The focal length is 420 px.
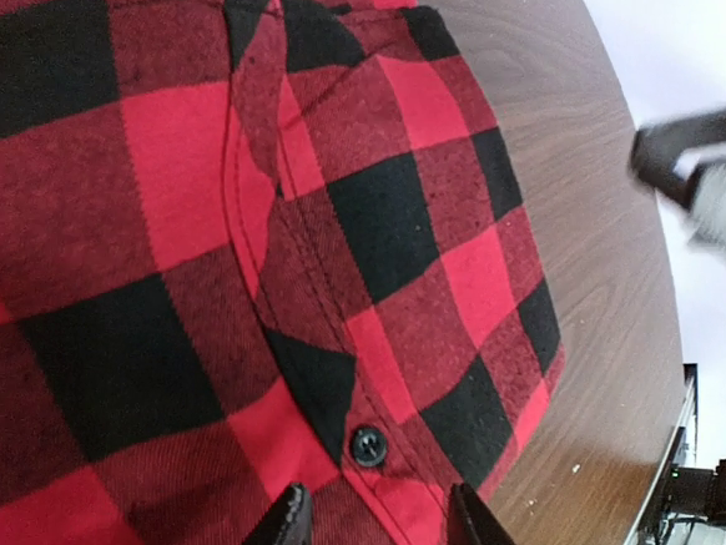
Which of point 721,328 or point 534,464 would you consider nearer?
point 534,464

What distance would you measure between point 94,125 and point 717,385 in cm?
77.5

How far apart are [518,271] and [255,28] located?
151mm

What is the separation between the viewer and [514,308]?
184mm

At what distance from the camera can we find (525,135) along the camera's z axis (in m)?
0.254

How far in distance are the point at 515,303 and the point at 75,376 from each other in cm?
17.4

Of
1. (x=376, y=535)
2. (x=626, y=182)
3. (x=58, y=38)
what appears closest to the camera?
(x=58, y=38)

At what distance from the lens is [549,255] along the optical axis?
0.252m

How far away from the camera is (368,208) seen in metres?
0.134

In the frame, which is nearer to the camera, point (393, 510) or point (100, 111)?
point (100, 111)

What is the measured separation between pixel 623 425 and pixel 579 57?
36.2 centimetres

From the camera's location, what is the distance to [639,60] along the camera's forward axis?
17.31 inches

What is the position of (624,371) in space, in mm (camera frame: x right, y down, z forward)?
(234, 87, 319)

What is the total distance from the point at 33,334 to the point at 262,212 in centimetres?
6.7

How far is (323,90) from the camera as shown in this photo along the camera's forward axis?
13.0cm

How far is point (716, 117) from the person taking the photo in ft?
0.299

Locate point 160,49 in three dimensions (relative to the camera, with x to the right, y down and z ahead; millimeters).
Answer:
(-52, -57, 89)

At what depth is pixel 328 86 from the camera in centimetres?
13.1

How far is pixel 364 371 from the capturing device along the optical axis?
13.0 centimetres

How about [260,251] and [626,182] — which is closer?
[260,251]

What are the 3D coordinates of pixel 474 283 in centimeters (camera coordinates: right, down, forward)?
(4.6, 0.4, 16.7)

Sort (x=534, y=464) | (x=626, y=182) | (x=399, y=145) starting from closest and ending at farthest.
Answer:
(x=399, y=145) → (x=534, y=464) → (x=626, y=182)

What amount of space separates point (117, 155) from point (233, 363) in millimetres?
59
